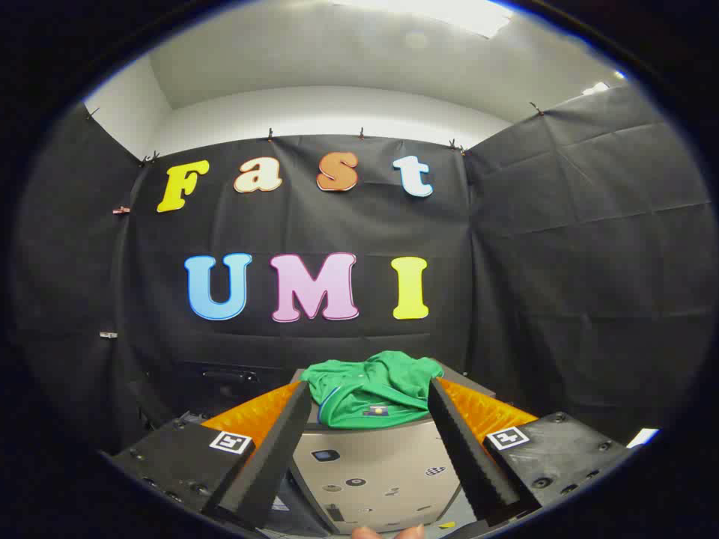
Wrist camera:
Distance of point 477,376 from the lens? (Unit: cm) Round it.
94
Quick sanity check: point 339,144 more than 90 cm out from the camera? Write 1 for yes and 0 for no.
1
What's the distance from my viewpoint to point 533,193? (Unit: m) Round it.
0.79
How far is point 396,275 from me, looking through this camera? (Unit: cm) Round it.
105
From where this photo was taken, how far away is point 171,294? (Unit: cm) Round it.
88
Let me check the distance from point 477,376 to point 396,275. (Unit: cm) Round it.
67
